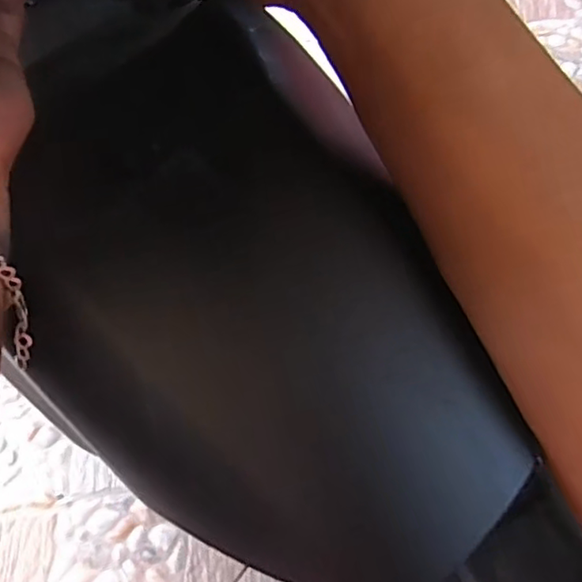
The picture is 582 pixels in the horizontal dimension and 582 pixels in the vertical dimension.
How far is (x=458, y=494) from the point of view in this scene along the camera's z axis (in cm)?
19.4

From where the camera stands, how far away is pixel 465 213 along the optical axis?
0.549 feet

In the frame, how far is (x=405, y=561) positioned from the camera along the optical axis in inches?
7.93

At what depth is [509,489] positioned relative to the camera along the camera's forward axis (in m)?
0.187

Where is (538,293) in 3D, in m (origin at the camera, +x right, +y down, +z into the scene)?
(0.069, -0.001, 0.162)

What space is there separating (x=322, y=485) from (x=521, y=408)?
7.1 centimetres

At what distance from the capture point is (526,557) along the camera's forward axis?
208 mm

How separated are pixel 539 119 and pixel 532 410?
89mm

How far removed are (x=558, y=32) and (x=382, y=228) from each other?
3.529 feet

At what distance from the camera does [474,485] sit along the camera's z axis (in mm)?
191

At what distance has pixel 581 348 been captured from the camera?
0.519ft

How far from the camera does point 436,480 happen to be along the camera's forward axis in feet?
0.647

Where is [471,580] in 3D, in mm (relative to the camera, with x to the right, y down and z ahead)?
(58, 91, 203)

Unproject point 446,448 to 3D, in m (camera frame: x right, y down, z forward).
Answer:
(0.050, 0.049, 0.196)

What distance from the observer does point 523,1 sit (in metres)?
1.044

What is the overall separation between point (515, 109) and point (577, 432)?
0.095 m
